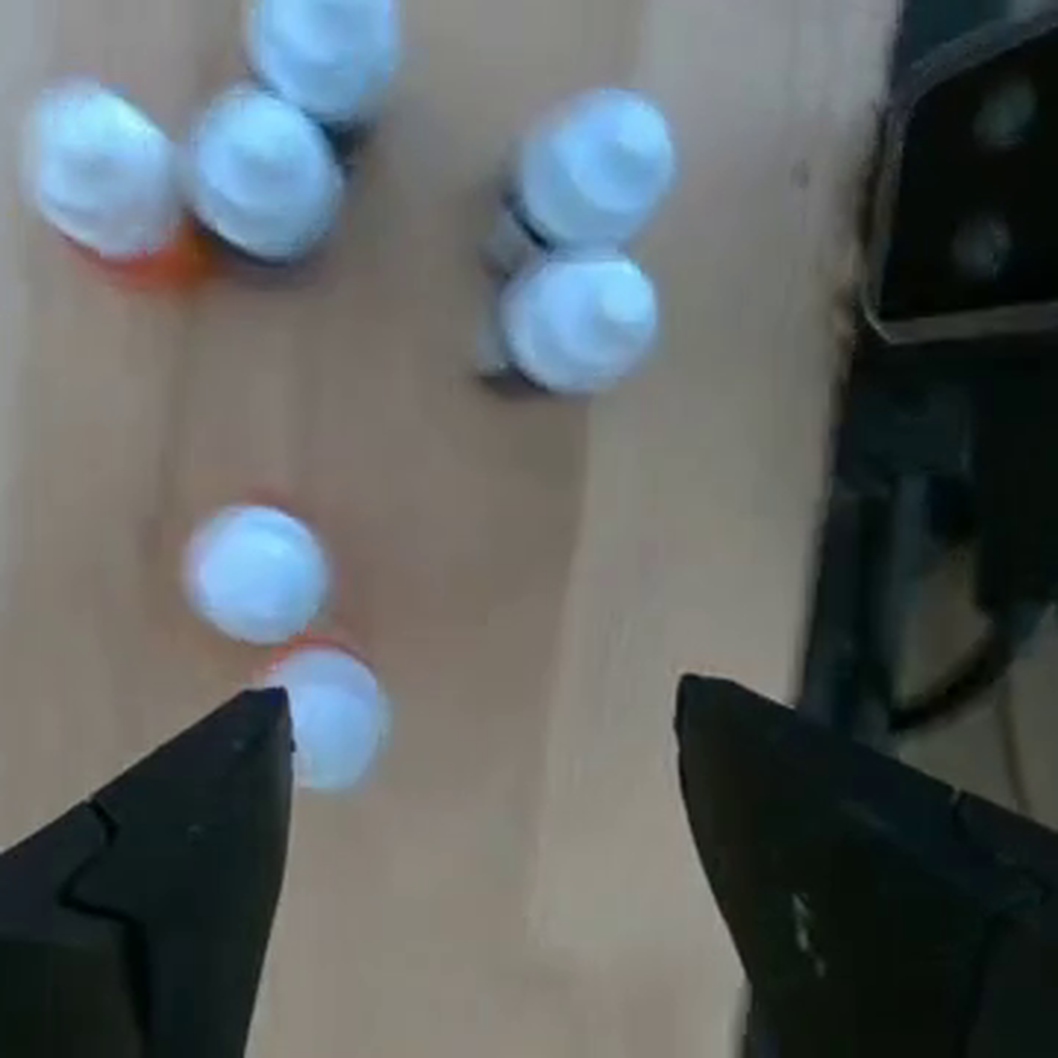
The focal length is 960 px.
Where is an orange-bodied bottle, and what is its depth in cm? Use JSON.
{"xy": [98, 148], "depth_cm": 11.3}
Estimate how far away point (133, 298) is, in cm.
15.0
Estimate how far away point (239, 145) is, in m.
0.11
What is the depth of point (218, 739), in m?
0.09
